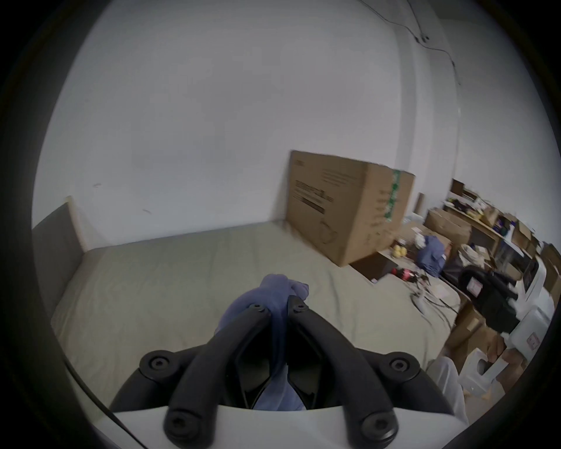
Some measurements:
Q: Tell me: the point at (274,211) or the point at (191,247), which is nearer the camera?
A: Pretty sure it's the point at (191,247).
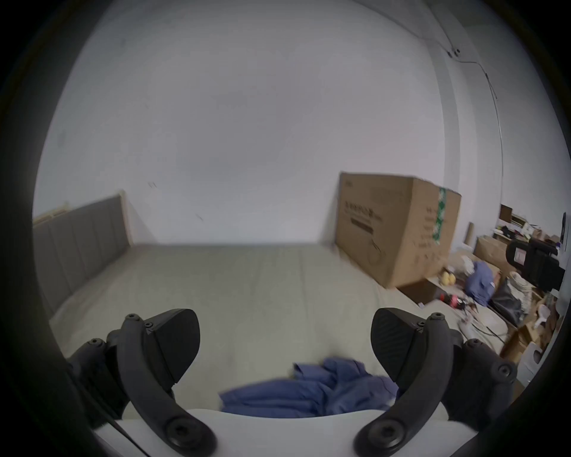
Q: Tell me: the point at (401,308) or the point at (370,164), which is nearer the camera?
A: Pretty sure it's the point at (401,308).
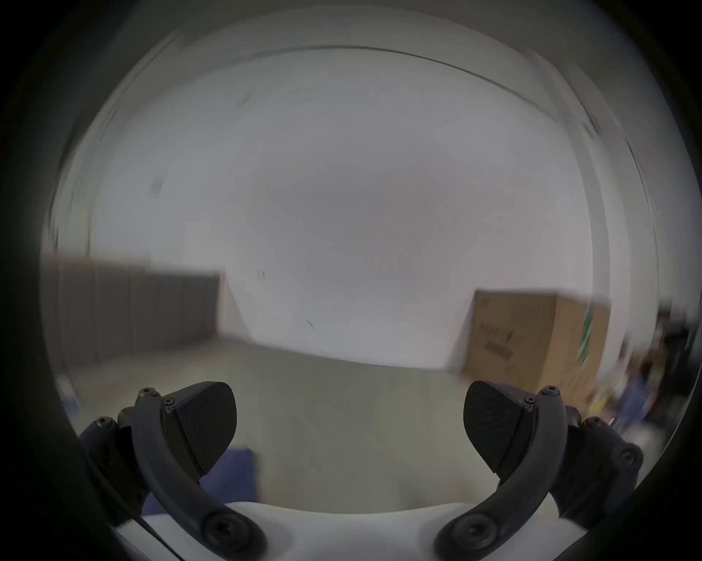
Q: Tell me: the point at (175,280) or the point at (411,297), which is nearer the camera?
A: Pretty sure it's the point at (175,280).
